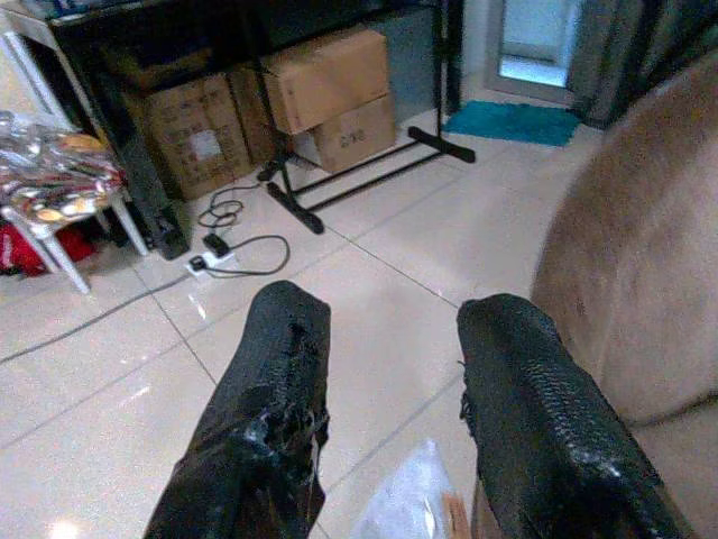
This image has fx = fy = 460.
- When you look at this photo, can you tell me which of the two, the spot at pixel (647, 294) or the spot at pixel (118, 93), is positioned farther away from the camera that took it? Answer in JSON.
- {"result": "spot at pixel (118, 93)"}
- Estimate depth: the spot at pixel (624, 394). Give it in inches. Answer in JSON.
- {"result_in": 16.7}
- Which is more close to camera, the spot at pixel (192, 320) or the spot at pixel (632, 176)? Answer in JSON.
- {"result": "spot at pixel (632, 176)"}
